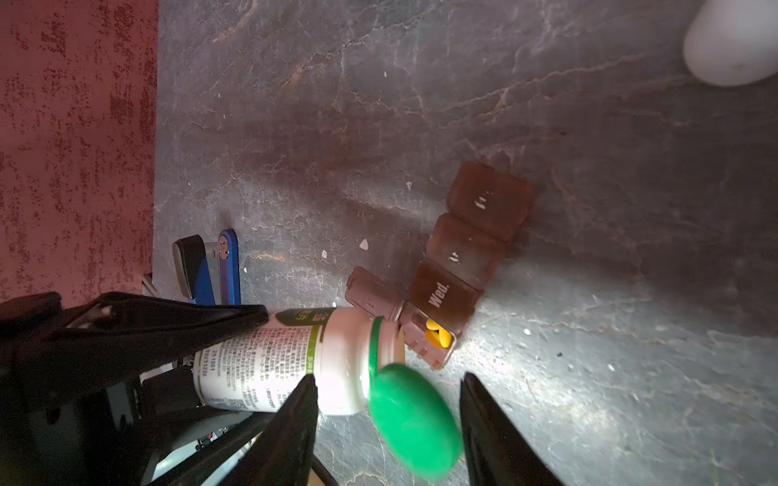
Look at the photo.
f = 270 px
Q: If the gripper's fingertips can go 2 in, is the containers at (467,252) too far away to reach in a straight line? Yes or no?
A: Yes.
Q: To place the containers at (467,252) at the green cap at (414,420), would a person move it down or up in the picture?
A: Down.
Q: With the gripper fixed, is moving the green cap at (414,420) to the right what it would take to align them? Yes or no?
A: No.
